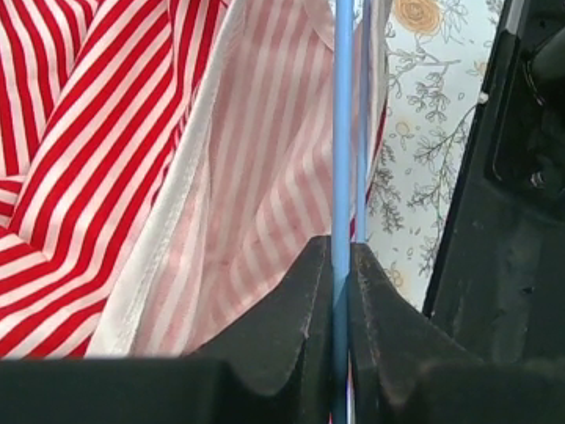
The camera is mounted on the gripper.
Please verify whether the lens is less than 30 inches from the spot at pixel (493, 314). Return a boolean.

true

Where along the depth axis is the spot at pixel (11, 214), counting from the camera?

Approximately 9.4 inches.

the spot at pixel (556, 350) or the spot at pixel (13, 52) nearer to camera

The spot at pixel (13, 52) is closest.

